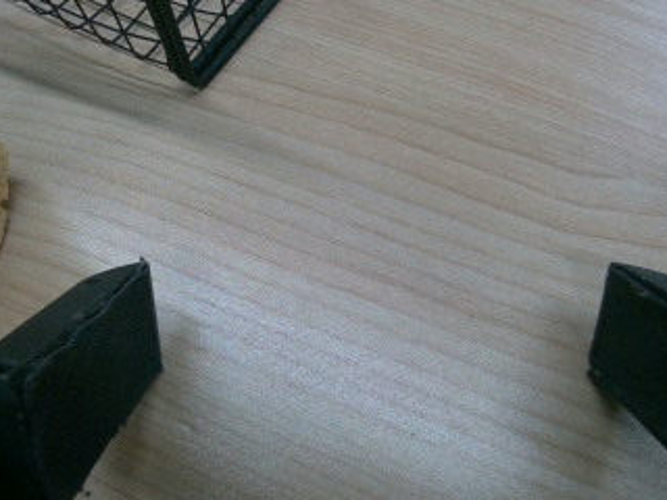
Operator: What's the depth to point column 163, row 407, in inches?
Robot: 3.6
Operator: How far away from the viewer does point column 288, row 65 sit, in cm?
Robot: 13.7
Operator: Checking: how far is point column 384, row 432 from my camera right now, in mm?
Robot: 90
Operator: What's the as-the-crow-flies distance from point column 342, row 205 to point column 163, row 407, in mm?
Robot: 61
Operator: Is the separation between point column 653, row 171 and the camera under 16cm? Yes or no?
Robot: Yes.
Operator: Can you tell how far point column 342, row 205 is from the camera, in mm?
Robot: 114
